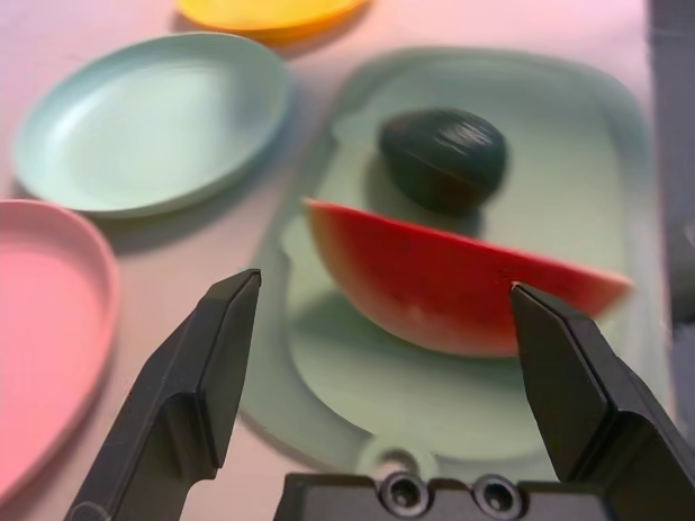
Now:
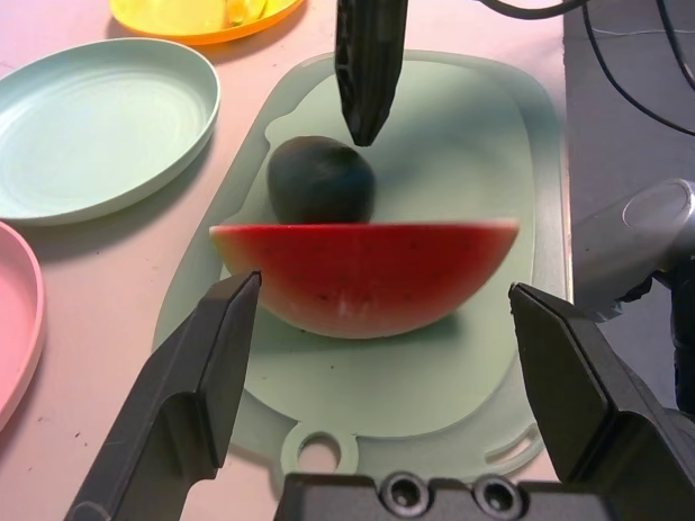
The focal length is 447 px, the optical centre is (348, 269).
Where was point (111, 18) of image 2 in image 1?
[178, 13]
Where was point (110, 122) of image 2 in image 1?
[178, 116]
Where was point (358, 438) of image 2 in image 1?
[438, 458]
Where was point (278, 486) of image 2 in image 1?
hidden
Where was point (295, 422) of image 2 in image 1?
[371, 436]
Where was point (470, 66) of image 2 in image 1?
[548, 65]
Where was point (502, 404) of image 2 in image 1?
hidden
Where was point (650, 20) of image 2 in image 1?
out of view
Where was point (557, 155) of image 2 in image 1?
[648, 163]
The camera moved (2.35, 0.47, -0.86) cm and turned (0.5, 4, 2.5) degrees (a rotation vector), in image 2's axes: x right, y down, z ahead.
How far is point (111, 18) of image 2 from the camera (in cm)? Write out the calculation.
Match in image 1: (178, 13)
Lens distortion: small
With the camera's turn undone = (178, 13) rotated by (-0.5, -4, -2.5) degrees = (131, 19)
Shift in x = 131 - 111 = 20 px
Pixels from centre = 131 - 348 = -217 px
Depth = (focal length * move right - pixels from centre * move ahead) / shift = (447 * 2.35 - (-217) * (-0.86)) / 20 = (1050.45 - 186.62) / 20 = 863.83 / 20 = 43.2 cm
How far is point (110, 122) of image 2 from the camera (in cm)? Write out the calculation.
Match in image 1: (178, 116)
Lens distortion: small
With the camera's turn undone = (178, 116) rotated by (-0.5, -4, -2.5) degrees = (135, 124)
Shift in x = 135 - 110 = 25 px
Pixels from centre = 135 - 348 = -213 px
Depth = (focal length * move right - pixels from centre * move ahead) / shift = (447 * 2.35 - (-213) * (-0.86)) / 25 = (1050.45 - 183.18) / 25 = 867.27 / 25 = 34.7 cm
